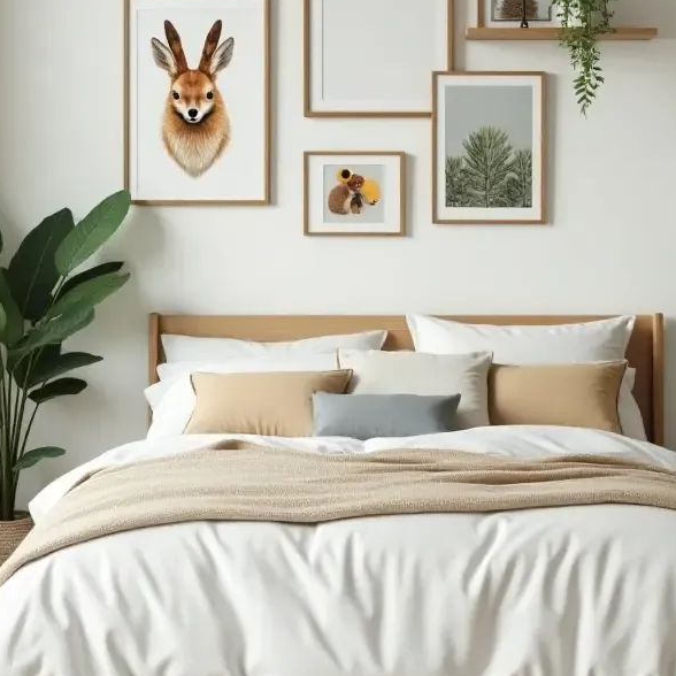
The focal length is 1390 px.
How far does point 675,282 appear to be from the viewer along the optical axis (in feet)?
16.6

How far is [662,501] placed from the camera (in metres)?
3.10

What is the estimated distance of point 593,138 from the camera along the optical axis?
5.05 m

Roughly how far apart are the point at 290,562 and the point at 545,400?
68.5 inches

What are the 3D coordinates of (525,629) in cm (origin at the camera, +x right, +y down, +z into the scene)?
(39, 61, 289)

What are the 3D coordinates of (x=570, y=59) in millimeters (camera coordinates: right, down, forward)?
(848, -1015, 5034)

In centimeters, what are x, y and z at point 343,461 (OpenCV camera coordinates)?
(1, 32, 358)

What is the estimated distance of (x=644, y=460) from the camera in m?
3.82

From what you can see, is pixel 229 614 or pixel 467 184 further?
pixel 467 184

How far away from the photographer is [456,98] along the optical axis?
5.06 metres

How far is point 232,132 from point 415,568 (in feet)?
8.34

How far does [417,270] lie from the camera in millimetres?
5099

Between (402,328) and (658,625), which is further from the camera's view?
(402,328)

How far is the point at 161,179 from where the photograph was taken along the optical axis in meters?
5.10

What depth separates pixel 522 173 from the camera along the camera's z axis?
5.06 m

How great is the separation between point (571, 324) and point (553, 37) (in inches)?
40.8

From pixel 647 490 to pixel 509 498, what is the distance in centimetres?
33

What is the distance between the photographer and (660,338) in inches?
196

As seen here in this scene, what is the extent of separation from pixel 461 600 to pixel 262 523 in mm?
478

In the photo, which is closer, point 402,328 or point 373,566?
point 373,566

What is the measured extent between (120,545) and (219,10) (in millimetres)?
2611
